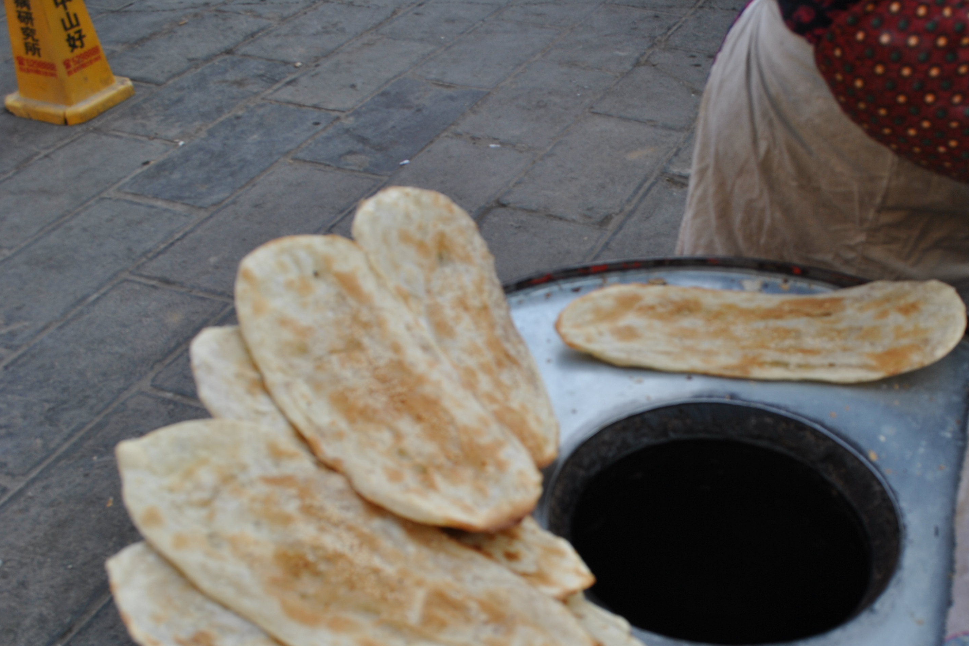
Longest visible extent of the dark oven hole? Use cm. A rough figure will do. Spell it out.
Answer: Twenty-nine centimetres
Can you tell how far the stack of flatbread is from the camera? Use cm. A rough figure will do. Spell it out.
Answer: Sixty-three centimetres
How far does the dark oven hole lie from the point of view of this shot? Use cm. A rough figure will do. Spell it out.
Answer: Ninety-three centimetres
